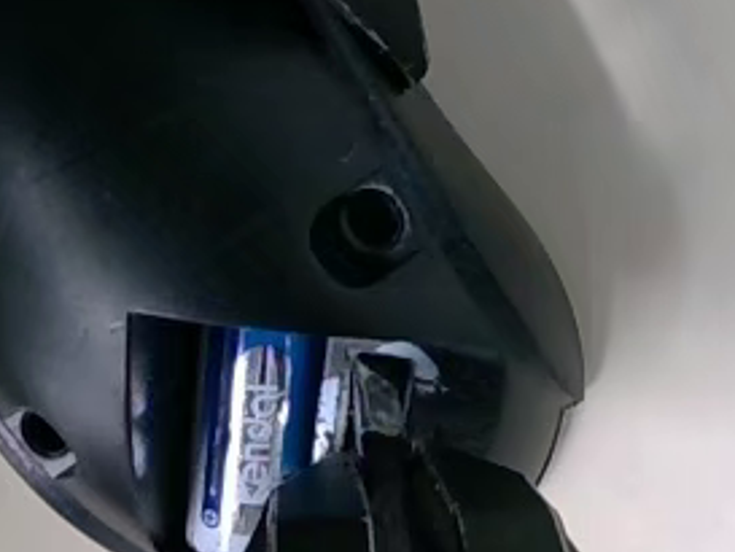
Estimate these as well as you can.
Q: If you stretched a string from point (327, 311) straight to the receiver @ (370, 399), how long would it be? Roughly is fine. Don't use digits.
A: one centimetre
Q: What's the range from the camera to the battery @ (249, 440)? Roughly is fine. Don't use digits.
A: ten centimetres
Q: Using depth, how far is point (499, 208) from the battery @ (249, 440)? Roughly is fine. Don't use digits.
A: three centimetres
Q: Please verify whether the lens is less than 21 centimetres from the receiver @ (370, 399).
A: yes
